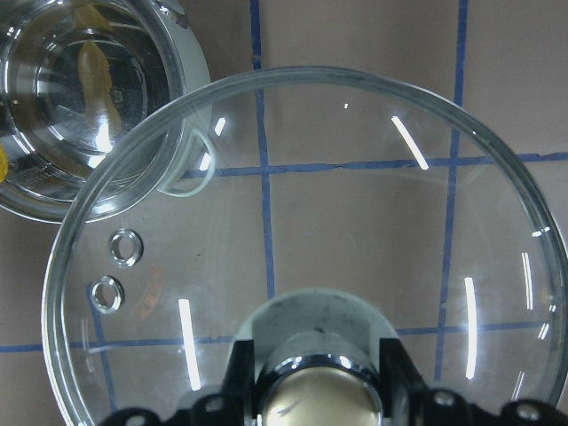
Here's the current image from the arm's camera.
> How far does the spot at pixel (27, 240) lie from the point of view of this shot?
54.1 centimeters
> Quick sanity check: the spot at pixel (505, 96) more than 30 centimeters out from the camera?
Yes
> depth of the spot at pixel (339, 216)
53.4 centimeters
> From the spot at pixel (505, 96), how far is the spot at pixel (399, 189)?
16.5 centimeters
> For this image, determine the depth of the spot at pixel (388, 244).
54.4 centimeters
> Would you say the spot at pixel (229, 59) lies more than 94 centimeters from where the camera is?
No
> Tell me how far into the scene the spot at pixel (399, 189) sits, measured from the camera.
52.4 centimeters
